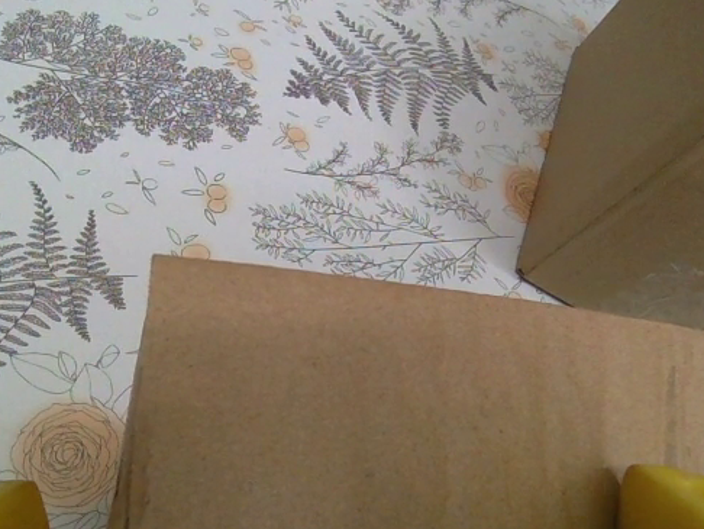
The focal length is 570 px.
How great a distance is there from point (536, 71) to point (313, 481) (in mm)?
408

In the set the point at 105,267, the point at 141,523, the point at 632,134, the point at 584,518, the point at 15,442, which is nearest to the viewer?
the point at 141,523

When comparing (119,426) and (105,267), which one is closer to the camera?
(119,426)

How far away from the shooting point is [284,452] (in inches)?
3.30

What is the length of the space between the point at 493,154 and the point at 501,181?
21mm

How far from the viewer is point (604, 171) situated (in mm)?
290

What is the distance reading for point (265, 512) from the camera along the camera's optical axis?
0.260ft

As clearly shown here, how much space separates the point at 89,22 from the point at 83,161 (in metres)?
0.090

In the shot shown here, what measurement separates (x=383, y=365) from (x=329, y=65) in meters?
0.288

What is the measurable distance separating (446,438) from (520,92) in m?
0.362

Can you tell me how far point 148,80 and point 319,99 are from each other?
0.095 m

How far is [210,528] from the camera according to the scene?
2.99 inches

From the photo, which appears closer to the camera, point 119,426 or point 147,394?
point 147,394

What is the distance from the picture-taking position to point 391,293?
0.334 feet

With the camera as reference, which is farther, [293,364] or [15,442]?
[15,442]

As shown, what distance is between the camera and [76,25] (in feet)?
0.954

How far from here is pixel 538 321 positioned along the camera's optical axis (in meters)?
0.109

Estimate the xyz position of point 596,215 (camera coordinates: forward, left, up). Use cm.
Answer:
(27.7, -11.6, 2.3)

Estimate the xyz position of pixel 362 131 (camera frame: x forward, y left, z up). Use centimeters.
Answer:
(33.2, -0.6, 7.7)

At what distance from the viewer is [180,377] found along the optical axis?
0.083 m

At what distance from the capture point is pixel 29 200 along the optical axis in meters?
0.238

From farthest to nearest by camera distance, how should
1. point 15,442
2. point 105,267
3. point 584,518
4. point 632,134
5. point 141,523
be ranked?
point 632,134
point 105,267
point 15,442
point 584,518
point 141,523

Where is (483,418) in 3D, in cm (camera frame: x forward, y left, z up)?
(9.6, -2.2, -2.6)
